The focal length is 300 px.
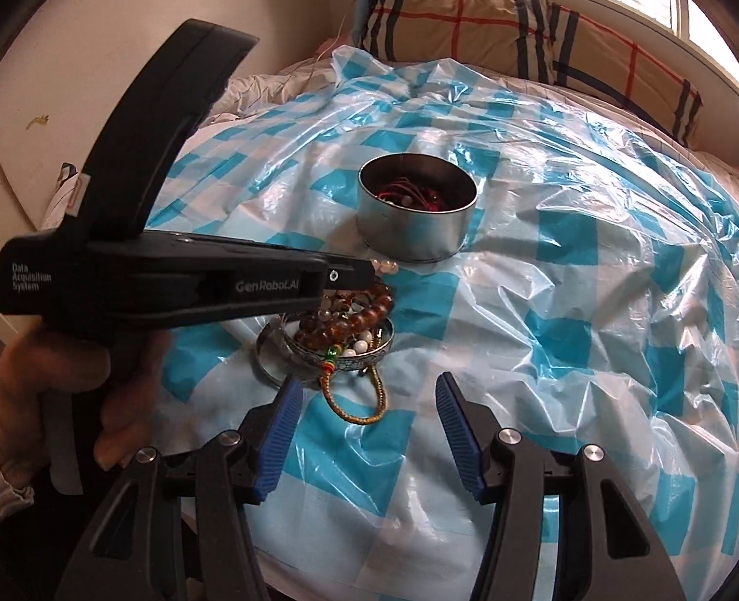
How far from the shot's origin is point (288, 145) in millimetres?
369

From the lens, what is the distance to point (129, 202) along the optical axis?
0.06 meters

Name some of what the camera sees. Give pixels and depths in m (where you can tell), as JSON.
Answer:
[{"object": "bed", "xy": [281, 88], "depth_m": 0.644}, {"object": "round metal tin", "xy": [415, 234], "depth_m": 0.213}, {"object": "crinkled plastic sheet", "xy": [585, 254], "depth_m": 0.199}, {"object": "gold braided cord", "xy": [362, 421]}, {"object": "shallow metal dish", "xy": [362, 359], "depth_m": 0.161}]

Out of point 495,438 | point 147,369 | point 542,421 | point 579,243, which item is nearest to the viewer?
point 495,438

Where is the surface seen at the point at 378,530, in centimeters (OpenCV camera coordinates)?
(0.4, 9.9, 10.0)

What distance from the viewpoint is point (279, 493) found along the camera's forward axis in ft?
0.35

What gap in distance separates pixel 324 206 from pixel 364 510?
245 millimetres

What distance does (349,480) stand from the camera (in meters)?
0.12

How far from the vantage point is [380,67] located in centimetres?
64.2

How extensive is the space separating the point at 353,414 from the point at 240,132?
484 mm

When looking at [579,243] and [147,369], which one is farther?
[579,243]

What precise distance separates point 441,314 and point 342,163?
0.738 ft

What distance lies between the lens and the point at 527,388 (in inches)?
5.25

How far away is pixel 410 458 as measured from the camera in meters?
0.12

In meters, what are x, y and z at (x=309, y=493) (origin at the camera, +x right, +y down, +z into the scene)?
(-0.026, 0.085, 0.110)

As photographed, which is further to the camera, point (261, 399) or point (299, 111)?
point (299, 111)

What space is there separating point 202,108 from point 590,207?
30.9 centimetres

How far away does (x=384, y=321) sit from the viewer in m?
0.18
